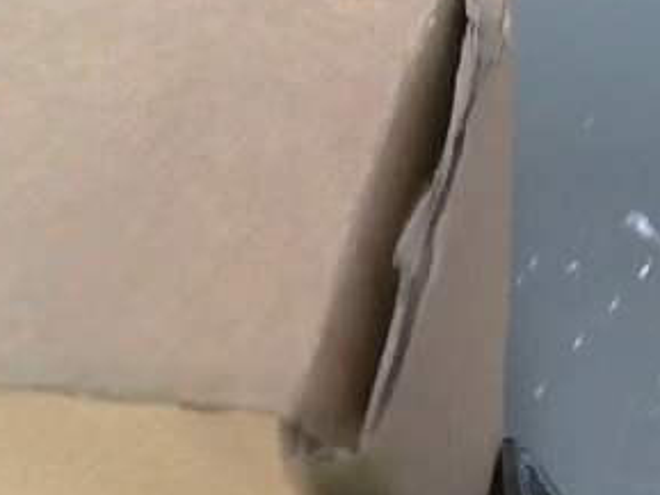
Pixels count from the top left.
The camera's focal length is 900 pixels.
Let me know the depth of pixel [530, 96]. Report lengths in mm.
233 mm.
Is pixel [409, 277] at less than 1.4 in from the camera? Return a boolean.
False
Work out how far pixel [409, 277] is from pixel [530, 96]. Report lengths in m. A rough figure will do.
0.16 m.
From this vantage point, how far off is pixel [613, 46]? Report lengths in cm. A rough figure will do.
23 cm.
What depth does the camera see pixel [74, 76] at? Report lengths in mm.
90 mm.
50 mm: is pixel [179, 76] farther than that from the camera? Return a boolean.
True
